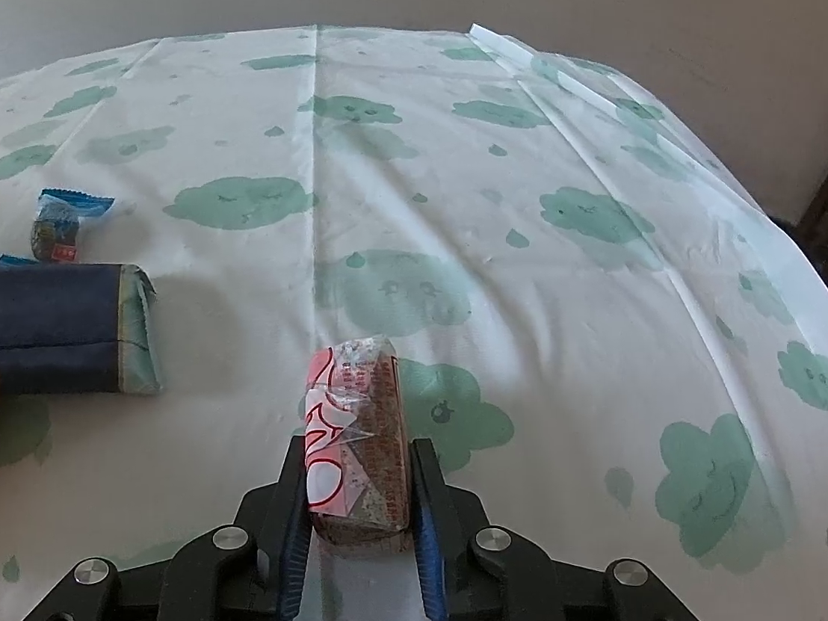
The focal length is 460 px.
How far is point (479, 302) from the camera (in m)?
0.176
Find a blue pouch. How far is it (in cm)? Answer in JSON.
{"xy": [17, 330], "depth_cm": 12.7}
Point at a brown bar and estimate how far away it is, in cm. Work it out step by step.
Position in the image: (361, 431)
Edges: (305, 440), (405, 435)
Size in the image = √((405 - 305)² + (440 - 435)²) = 100 px
Real size ≈ 2.4 cm
Depth = focal length · real size / size in the image = 460 · 2.4 / 100 = 11.0 cm
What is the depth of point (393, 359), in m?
0.120
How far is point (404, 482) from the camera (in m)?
0.100
